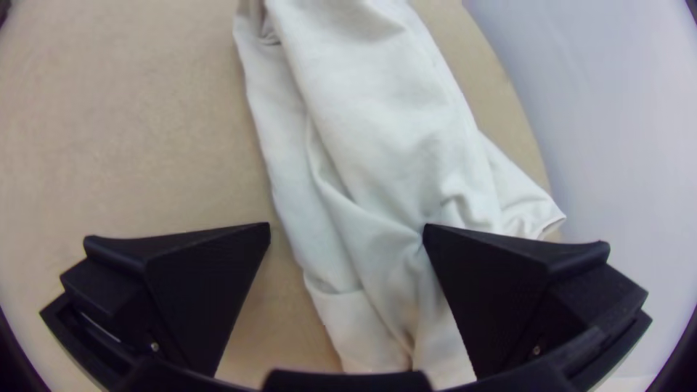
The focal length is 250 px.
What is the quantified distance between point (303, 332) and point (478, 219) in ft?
0.35

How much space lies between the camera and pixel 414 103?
112mm

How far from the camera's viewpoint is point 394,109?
4.27 inches

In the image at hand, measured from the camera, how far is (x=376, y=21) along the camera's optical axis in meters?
0.11

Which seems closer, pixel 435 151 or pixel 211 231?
pixel 211 231

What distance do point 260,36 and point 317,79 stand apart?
4.9 centimetres

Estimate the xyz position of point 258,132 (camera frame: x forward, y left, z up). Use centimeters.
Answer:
(11.4, 4.3, 1.6)

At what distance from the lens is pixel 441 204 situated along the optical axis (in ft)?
0.34

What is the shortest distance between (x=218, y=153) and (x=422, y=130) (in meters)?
0.10

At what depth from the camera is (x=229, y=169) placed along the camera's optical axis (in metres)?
0.11

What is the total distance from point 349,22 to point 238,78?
2.57 inches

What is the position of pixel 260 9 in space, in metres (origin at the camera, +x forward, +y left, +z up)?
(0.120, 0.053, 0.093)

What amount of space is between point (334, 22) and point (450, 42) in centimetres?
17.8

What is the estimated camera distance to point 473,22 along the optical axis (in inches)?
10.95

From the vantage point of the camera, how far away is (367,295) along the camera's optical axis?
98 mm

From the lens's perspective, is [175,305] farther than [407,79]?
No

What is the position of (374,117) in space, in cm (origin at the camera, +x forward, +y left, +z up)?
(10.4, -1.1, 2.1)

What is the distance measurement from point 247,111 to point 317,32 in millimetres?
53

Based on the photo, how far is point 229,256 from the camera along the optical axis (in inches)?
2.87

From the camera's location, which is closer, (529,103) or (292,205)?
(292,205)

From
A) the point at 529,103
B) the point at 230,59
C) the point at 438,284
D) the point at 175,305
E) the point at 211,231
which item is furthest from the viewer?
the point at 529,103

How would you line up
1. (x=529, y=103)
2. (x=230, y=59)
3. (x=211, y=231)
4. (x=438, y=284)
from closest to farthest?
1. (x=211, y=231)
2. (x=438, y=284)
3. (x=230, y=59)
4. (x=529, y=103)

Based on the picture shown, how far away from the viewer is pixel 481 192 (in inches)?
4.35
